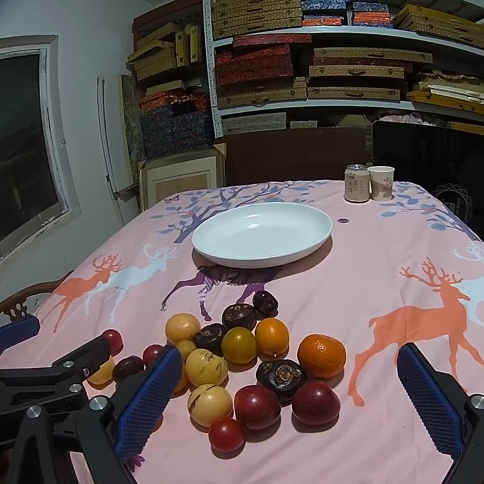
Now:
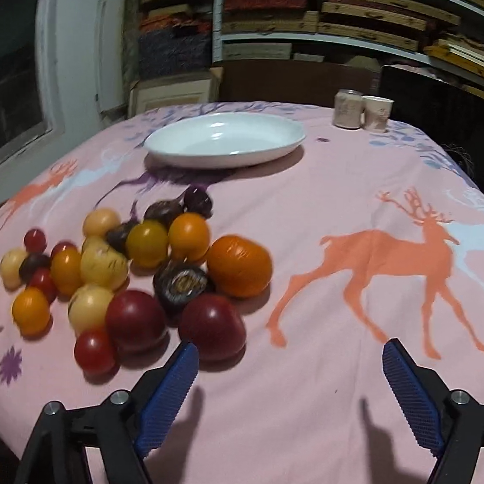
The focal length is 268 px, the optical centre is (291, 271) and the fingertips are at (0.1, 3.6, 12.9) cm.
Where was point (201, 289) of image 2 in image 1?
[299, 377]
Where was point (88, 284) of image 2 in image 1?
[203, 385]
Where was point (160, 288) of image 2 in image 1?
[267, 380]
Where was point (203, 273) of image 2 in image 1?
[296, 364]
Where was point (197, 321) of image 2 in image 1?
[310, 400]
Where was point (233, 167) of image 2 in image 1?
[280, 265]
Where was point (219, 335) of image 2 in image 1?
[327, 407]
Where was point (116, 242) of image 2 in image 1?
[208, 345]
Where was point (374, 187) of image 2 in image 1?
[396, 263]
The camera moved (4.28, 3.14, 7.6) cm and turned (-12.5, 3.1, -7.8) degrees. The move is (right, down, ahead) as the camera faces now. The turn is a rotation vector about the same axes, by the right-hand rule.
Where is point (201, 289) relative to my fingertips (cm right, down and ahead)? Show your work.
In image 1: (299, 377)
Lens distortion: small
Without the rotation = (299, 377) rotated by (12.5, -3.1, 7.8) degrees = (275, 313)
Shift in x = 275 - 201 = 74 px
Pixels from centre = 275 - 291 = -16 px
Depth = (focal length · move right - pixels from centre · move ahead) / shift = (268 · 4.28 - (-16) · 7.6) / 74 = (1147.04 - (-121.6)) / 74 = 1268.64 / 74 = 17.1 cm
Right of the camera ≈ -6.0 cm
Down from the camera ≈ 1.2 cm
Offset = (right, down, depth) - fingertips = (-6.0, 1.2, 17.1) - (0.1, 3.6, 12.9) = (-6.1, -2.4, 4.2) cm
If I closed now, would that point be between the fingertips? no
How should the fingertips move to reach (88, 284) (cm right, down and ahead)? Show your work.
In image 1: (203, 385)
Lens distortion: too large to triangulate
Depth by eye ≈ 15.8 cm
Right of the camera ≈ -15.3 cm
Down from the camera ≈ 1.0 cm
Offset = (right, down, depth) - fingertips = (-15.3, 1.0, 15.8) - (0.1, 3.6, 12.9) = (-15.4, -2.6, 2.9) cm
If I closed now, would that point be between the fingertips? no
